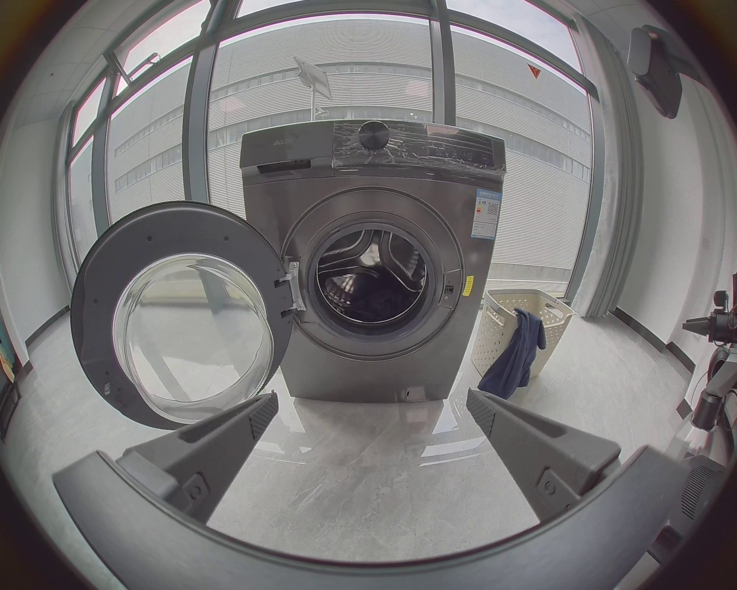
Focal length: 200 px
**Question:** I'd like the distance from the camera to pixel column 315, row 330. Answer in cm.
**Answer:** 54.0 centimeters

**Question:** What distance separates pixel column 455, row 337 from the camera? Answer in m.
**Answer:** 0.537 meters

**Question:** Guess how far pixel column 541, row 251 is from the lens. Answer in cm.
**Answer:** 124.5 centimeters

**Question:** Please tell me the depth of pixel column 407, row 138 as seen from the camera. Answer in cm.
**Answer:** 32.7 centimeters

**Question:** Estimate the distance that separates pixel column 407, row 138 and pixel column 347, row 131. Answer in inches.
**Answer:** 4.7 inches

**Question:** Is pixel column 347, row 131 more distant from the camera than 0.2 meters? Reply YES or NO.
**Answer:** YES

